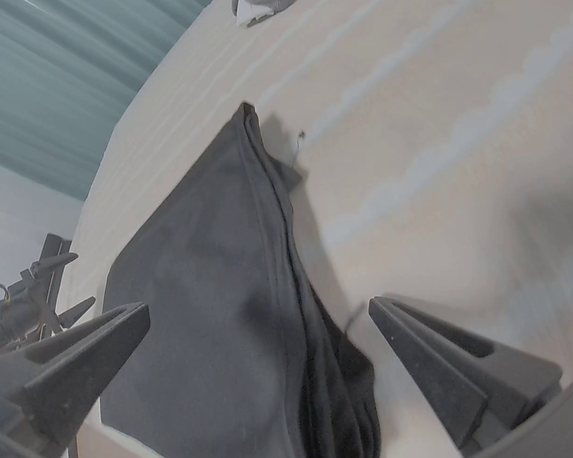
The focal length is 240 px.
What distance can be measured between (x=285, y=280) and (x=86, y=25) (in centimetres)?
177.6

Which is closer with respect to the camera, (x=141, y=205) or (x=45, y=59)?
(x=141, y=205)

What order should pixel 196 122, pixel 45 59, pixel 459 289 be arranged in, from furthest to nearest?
pixel 45 59, pixel 196 122, pixel 459 289

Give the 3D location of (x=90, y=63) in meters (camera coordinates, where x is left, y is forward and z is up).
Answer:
(1.238, 0.988, 1.013)

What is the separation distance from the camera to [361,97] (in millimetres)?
142

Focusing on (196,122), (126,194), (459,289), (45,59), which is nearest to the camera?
(459,289)

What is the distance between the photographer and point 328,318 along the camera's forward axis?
0.118m

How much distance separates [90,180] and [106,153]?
49.95 inches

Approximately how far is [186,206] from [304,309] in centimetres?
13.8

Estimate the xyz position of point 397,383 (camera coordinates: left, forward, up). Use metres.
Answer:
(-0.046, 0.091, -0.064)

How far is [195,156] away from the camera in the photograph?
0.262m

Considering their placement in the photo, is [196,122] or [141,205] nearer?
[196,122]

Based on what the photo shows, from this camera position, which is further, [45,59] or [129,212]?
[45,59]

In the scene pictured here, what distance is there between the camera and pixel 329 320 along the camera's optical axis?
0.383 feet

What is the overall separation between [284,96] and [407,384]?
212mm

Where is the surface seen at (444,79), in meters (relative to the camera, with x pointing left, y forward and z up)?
(-0.092, 0.108, 0.078)

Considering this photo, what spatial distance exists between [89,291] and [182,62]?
0.645 meters

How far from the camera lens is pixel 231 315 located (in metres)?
0.134

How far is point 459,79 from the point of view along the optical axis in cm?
10.2

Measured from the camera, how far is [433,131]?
10.8cm

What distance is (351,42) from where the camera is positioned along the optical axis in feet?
0.521

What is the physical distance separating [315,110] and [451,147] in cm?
9.9

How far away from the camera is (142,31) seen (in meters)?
0.962
